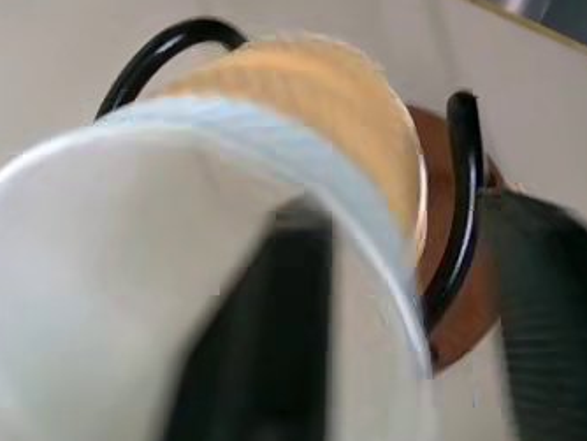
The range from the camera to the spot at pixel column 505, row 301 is 9.0 cm.
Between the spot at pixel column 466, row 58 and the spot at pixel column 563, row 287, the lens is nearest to the spot at pixel column 563, row 287.
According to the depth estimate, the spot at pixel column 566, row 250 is 7.8 cm from the camera.
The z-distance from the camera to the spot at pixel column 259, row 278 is 7.8 cm.
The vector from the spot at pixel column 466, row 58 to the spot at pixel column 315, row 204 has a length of 19.3 cm.
